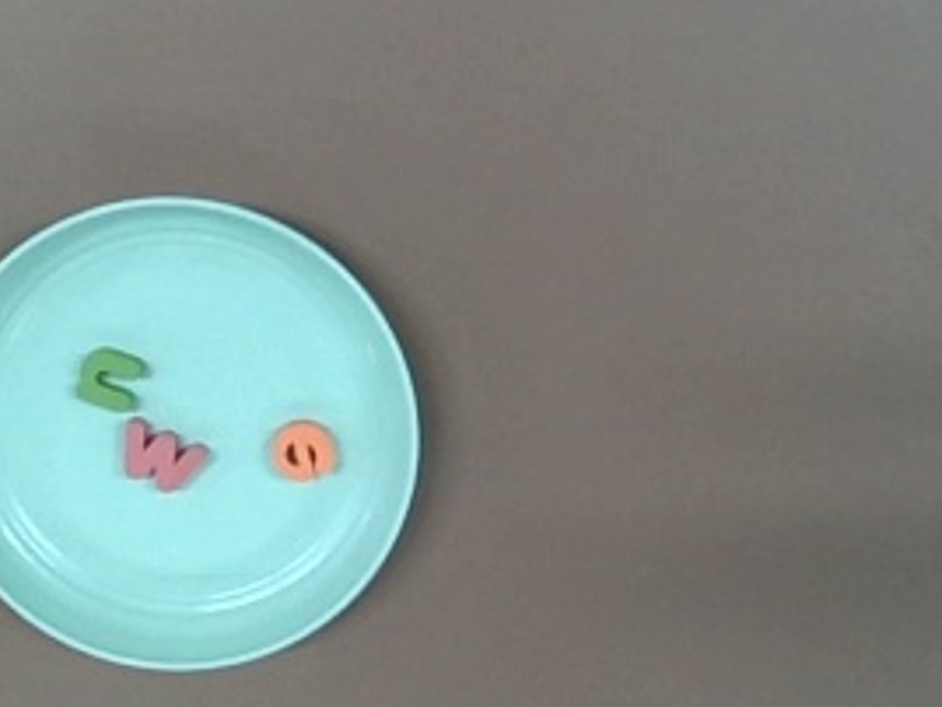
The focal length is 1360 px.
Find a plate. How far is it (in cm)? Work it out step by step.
Pixel: (33, 530)
Edges: (175, 201), (175, 670)
Span in pixels = 670 - 201 = 469 px
True span: about 19.7 cm
Distance from the camera = focal length * true span / span in pixels = 1360 * 19.7 / 469 = 57.1 cm
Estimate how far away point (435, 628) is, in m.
0.588
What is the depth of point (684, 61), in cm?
54.0
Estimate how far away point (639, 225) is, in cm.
55.3
